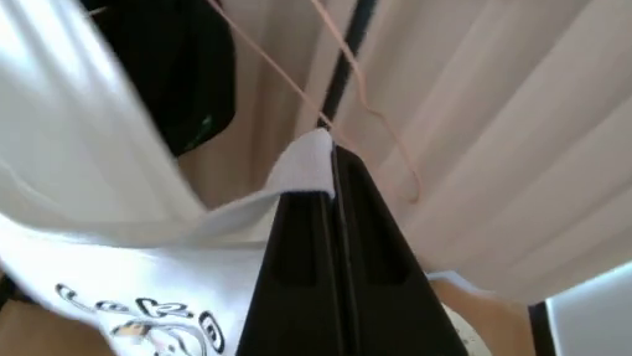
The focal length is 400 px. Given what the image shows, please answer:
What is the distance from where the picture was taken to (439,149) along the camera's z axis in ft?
3.16

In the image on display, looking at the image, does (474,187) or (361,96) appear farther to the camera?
(474,187)

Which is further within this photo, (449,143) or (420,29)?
(449,143)

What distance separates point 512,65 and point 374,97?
0.871ft

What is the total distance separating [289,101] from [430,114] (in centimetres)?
30.8

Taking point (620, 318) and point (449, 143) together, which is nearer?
point (449, 143)

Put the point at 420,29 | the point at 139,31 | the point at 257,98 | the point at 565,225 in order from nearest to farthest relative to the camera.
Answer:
the point at 139,31 < the point at 420,29 < the point at 257,98 < the point at 565,225

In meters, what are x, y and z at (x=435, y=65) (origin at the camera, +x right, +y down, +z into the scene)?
(0.227, -0.216, 0.782)

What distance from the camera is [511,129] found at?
87.7 centimetres

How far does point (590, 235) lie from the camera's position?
1141 millimetres

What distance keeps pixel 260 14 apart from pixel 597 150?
761 millimetres

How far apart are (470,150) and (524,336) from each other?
0.95m

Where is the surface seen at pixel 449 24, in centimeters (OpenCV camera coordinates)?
(23.1, -26.8, 71.3)

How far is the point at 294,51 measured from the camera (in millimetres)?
797

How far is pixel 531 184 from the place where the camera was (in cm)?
100.8

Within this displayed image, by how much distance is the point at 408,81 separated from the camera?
2.696 ft

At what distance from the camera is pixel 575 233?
1147 millimetres

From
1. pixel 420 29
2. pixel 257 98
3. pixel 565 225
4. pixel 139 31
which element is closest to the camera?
pixel 139 31

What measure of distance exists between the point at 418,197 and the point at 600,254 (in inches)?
22.48

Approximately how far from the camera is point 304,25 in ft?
2.46

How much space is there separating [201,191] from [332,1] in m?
0.72

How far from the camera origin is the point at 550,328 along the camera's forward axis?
140.1cm

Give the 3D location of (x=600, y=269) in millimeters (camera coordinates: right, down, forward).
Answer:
(860, 278, 1260)
